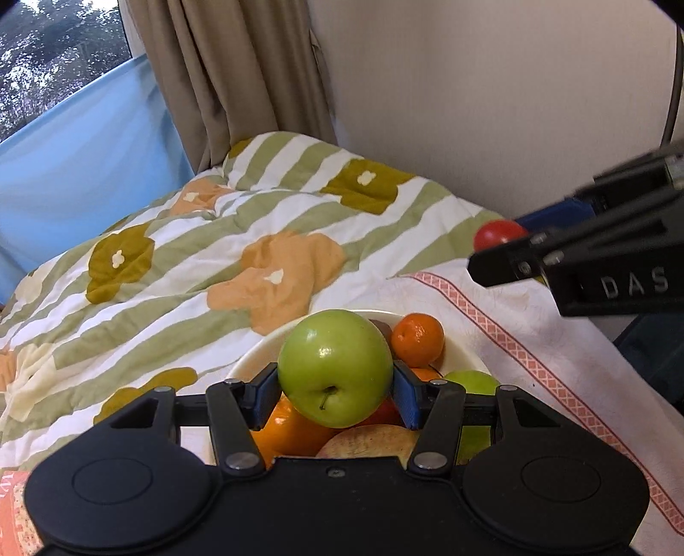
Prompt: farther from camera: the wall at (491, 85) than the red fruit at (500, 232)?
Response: Yes

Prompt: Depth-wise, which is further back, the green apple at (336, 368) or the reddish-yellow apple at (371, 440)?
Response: The reddish-yellow apple is the farther one.

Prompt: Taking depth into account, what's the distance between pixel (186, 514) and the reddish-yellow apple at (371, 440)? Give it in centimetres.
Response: I get 11.6 centimetres.

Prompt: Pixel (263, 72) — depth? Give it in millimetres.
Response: About 967 millimetres from the camera.

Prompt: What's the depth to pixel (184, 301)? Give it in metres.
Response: The depth is 0.608 metres.

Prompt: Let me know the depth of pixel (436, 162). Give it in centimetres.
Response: It's 93.1 centimetres away.

